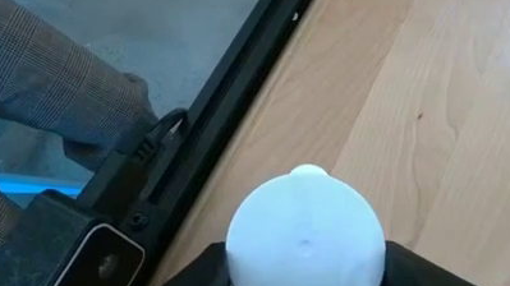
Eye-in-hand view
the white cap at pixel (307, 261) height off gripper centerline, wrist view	5 mm up
